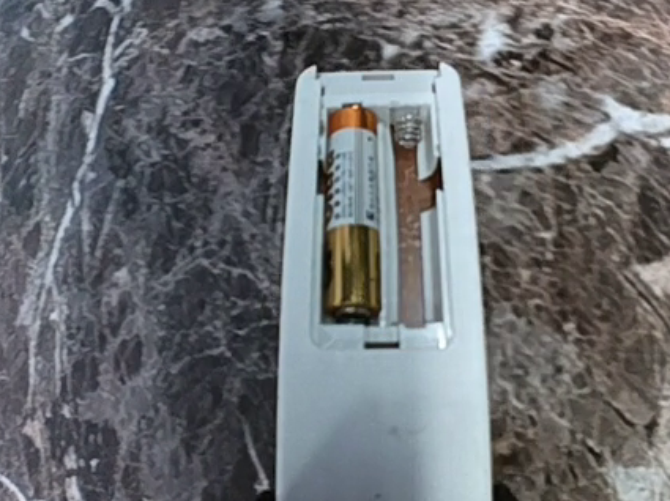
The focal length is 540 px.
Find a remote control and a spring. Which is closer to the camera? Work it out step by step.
Remote control: pixel (383, 445), depth ≈ 8.2 cm
Spring: pixel (413, 129), depth ≈ 11.4 cm
Depths: 8.2 < 11.4
Closer: remote control
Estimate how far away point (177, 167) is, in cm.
18.0
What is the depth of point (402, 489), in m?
0.08
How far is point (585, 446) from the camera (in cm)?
11.6
